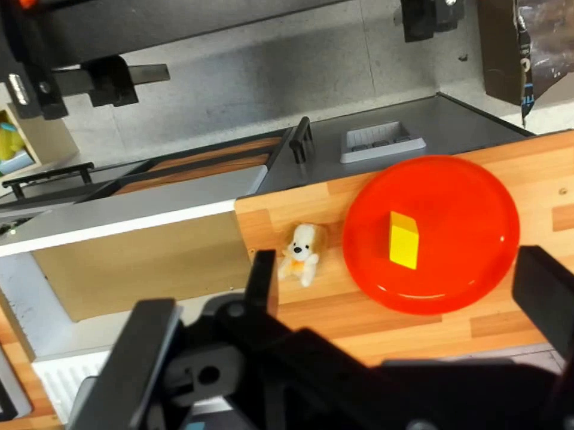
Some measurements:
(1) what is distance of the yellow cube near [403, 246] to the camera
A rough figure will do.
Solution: approx. 423 mm
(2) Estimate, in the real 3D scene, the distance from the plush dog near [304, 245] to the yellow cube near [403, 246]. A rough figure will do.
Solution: approx. 102 mm
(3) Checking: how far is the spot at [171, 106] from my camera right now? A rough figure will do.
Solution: approx. 1064 mm
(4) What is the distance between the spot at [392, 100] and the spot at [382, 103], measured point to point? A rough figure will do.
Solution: approx. 22 mm
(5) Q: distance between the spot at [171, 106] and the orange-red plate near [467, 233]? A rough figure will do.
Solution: approx. 816 mm
